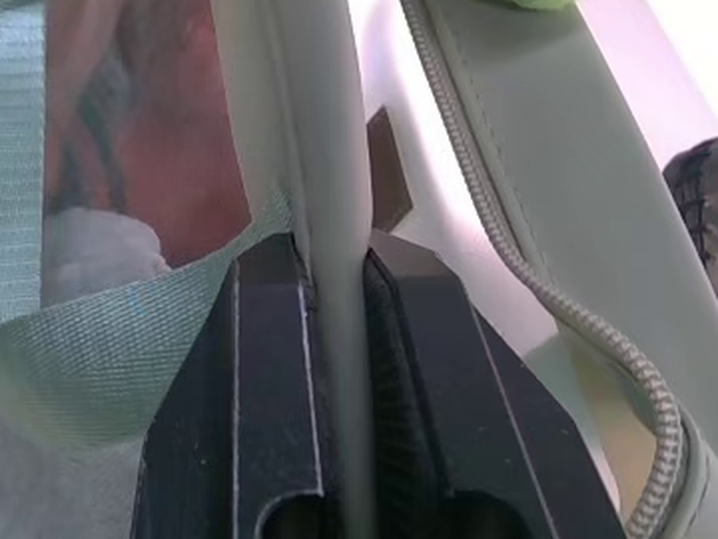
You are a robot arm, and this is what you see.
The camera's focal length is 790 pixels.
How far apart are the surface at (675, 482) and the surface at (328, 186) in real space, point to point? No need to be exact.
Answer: about 5 centimeters
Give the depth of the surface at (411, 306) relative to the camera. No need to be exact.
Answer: about 7 centimeters
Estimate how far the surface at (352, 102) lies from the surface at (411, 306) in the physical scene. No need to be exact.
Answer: about 3 centimeters
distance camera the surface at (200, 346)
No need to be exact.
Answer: about 7 centimeters
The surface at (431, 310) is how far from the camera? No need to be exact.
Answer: about 7 centimeters
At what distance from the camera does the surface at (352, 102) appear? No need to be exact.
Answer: about 9 centimeters
